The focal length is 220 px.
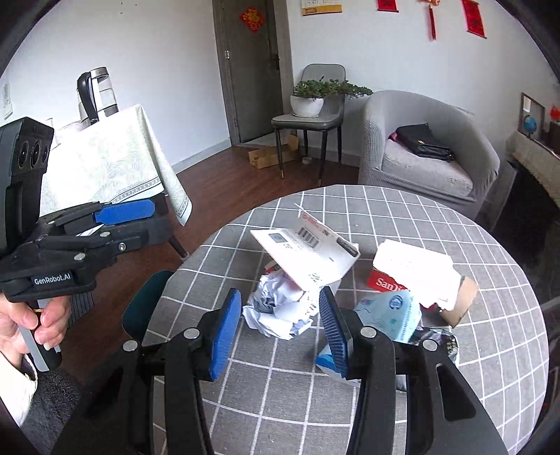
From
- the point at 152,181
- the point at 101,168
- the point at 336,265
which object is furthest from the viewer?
the point at 152,181

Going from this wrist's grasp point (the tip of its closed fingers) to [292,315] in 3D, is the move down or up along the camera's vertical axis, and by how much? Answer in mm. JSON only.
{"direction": "down", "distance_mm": 20}

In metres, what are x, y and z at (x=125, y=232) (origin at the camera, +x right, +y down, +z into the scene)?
(-0.094, -0.002, 0.107)

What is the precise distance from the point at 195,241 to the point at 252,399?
3.402ft

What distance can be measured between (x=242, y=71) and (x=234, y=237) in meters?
2.452

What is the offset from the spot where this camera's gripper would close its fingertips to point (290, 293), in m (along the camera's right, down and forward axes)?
(0.007, 0.004, 0.020)

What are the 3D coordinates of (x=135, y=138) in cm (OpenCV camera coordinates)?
(-40.7, -27.5, 46.0)

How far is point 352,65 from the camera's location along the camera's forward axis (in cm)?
108.2

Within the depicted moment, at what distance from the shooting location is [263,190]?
1400 millimetres

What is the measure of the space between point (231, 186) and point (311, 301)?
1.438 metres

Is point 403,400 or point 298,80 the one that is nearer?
point 403,400

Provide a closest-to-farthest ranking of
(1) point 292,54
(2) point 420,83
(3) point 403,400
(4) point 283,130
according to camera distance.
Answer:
(3) point 403,400, (2) point 420,83, (1) point 292,54, (4) point 283,130

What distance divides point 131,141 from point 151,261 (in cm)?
70.2

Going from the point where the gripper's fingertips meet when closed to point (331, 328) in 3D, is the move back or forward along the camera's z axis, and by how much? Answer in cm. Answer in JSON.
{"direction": "back", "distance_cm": 3.9}

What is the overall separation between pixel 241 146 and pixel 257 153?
24.14 inches

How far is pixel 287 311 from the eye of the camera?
14.6cm

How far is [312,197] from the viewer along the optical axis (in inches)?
12.30

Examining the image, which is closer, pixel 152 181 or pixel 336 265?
pixel 336 265

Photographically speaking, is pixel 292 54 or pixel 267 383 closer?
pixel 267 383

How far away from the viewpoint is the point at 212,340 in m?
0.072

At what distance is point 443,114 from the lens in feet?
2.770

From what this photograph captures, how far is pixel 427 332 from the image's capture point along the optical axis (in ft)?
0.416

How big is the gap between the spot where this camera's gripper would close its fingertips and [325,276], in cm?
5.2

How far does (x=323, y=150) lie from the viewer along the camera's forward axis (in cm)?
121.7

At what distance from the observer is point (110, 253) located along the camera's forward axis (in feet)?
0.321

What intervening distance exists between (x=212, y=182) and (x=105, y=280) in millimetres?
1062

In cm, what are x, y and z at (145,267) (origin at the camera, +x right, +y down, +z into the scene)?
(-69.0, 16.3, 94.5)
